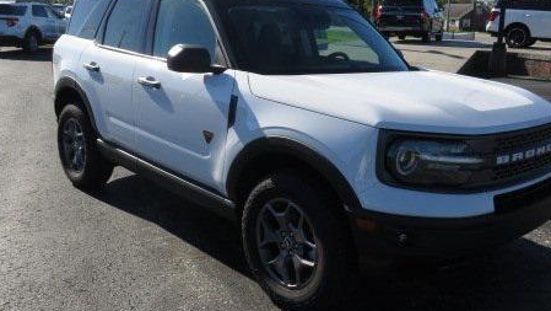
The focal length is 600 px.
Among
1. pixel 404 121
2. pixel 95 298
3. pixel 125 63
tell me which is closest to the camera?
pixel 404 121

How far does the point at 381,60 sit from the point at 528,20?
66.7ft

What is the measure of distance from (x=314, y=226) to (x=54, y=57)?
3854 mm

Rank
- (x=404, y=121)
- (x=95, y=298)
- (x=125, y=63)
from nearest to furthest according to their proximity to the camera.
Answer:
(x=404, y=121)
(x=95, y=298)
(x=125, y=63)

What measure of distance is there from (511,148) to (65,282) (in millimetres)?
2738

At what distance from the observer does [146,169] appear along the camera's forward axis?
448 cm

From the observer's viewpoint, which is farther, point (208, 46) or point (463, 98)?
point (208, 46)

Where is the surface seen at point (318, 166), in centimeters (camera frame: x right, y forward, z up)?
(22, 300, -6)

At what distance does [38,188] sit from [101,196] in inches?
25.7

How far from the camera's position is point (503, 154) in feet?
9.66

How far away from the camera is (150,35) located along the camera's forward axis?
447cm

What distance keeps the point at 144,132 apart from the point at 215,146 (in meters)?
0.95

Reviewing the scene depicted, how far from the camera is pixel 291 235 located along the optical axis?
10.9 ft

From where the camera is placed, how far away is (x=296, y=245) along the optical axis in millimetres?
3310

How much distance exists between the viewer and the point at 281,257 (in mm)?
3430

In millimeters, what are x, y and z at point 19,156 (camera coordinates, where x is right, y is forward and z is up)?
(-2909, 6993, -14)

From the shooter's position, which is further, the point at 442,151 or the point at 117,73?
the point at 117,73

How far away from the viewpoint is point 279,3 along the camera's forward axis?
13.6 feet

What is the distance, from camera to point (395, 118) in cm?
280

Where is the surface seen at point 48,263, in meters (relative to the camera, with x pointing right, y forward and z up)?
(-1.49, 4.05, -0.71)

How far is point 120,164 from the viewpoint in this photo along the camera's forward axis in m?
4.84

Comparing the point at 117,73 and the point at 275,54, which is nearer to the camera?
the point at 275,54

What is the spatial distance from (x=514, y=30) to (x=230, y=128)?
21743 millimetres
